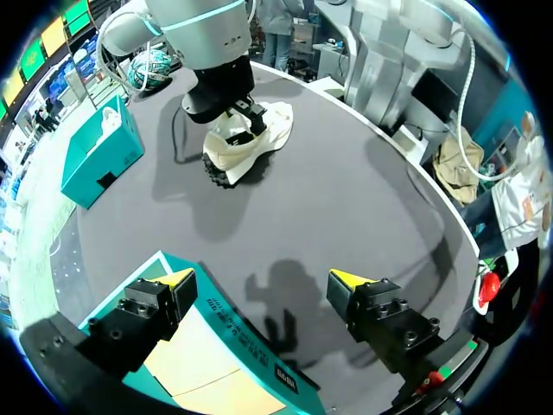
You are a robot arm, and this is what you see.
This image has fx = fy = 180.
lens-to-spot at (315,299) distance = 30.5 centimeters
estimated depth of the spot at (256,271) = 32.9 centimeters
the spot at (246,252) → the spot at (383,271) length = 29.0 centimeters
